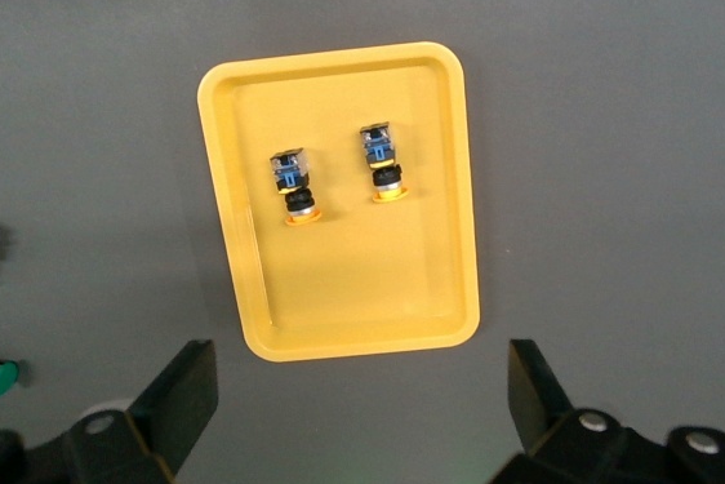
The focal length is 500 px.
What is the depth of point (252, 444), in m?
0.64
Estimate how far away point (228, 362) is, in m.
0.61
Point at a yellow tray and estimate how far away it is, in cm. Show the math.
Location: (377, 276)
Endpoints: (327, 52), (358, 353)
Apparent span = √((358 - 327)² + (353 - 52)²) = 303 px
Physical span ≈ 33.5 cm
Depth = focal length × physical span / apparent span = 500 × 33.5 / 303 = 55.3 cm
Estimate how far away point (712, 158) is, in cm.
53.8
